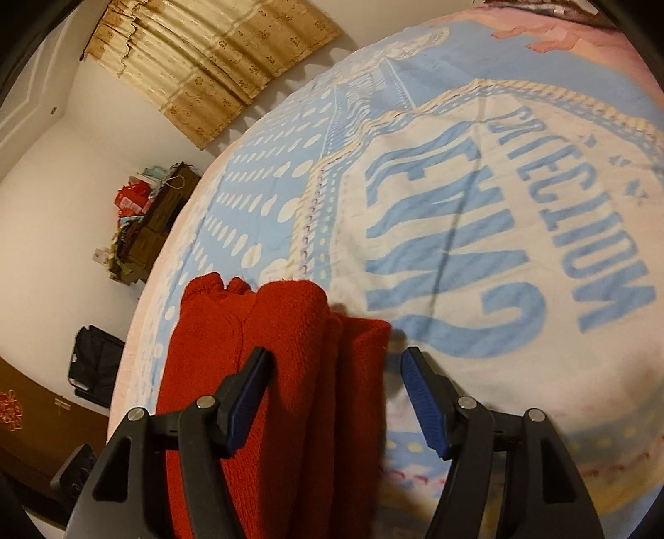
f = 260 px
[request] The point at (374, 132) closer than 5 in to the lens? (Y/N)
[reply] N
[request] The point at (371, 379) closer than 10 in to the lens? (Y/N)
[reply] Y
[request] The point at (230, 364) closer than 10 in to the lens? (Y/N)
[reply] Y
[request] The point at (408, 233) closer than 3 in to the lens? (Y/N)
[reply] N
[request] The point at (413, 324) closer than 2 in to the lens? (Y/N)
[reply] N
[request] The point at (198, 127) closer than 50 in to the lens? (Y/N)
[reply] N
